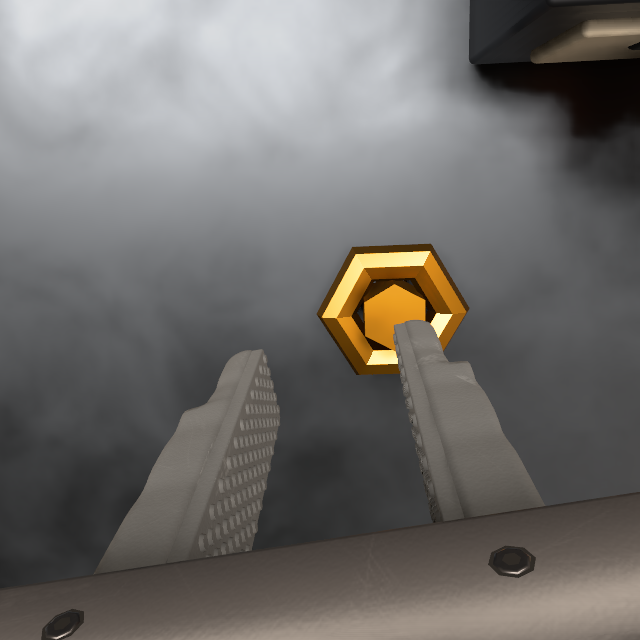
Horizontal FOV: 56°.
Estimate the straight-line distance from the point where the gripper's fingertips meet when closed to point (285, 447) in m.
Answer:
0.094

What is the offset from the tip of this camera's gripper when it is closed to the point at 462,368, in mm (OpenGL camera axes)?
(28, 5, 47)

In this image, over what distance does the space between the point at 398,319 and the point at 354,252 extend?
1.19 inches

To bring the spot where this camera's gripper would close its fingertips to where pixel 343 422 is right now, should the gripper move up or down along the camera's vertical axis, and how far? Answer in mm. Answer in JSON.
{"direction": "down", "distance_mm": 28}

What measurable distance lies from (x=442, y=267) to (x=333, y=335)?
0.161ft

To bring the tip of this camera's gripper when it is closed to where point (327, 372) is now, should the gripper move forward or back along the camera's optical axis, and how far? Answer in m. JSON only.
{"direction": "forward", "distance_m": 0.073}

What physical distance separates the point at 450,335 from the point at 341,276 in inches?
1.88

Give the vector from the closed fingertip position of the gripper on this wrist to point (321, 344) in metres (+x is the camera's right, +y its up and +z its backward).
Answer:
(-0.004, 0.006, -0.070)

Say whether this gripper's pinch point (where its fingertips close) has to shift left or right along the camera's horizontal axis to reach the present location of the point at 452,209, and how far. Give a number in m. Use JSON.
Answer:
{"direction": "right", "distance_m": 0.047}

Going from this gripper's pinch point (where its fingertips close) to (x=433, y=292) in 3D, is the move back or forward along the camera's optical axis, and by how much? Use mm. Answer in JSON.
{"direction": "forward", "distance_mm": 44}

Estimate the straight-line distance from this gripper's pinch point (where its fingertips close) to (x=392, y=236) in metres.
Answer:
0.079

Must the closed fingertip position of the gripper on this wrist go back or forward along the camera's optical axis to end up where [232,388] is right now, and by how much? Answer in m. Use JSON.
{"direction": "back", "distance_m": 0.029}

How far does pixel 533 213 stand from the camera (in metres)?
0.238

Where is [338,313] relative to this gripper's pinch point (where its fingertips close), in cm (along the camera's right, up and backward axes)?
(0.2, 1.8, -4.6)

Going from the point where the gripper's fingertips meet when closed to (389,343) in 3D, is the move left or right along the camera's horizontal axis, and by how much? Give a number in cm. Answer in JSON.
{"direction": "right", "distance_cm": 2.2}

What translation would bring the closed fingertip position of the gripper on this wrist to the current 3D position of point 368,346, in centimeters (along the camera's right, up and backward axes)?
(1.4, 0.6, -5.1)

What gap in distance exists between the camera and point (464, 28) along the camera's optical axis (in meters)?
0.222

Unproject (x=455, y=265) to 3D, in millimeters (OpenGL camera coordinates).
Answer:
(54, 22, -244)

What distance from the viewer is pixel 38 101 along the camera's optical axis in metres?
0.233

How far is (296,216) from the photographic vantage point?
0.792 ft
